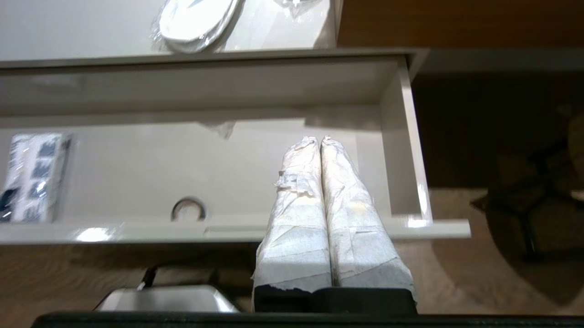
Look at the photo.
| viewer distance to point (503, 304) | 85.3 centimetres. |
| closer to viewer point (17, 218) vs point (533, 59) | Point (17, 218). |
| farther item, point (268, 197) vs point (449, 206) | Point (449, 206). |
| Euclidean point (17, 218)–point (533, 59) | 150.3 centimetres. |
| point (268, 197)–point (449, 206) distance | 66.8 centimetres. |
